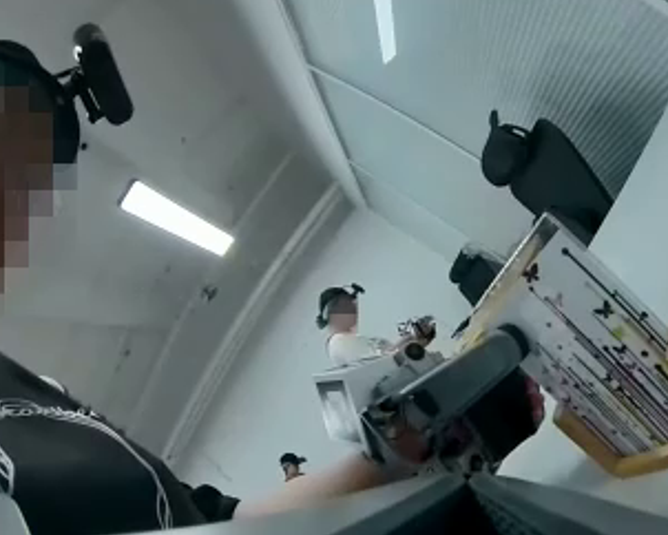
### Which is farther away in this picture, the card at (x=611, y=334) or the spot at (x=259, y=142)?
The farther one is the spot at (x=259, y=142).

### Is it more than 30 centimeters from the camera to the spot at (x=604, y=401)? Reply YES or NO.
NO

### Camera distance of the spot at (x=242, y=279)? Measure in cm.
Close to 426.7 centimeters.

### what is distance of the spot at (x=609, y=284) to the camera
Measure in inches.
Roughly 4.5 inches.

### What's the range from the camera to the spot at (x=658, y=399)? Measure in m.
Depth: 0.102 meters.

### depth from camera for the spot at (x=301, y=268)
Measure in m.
The depth is 4.372 meters.

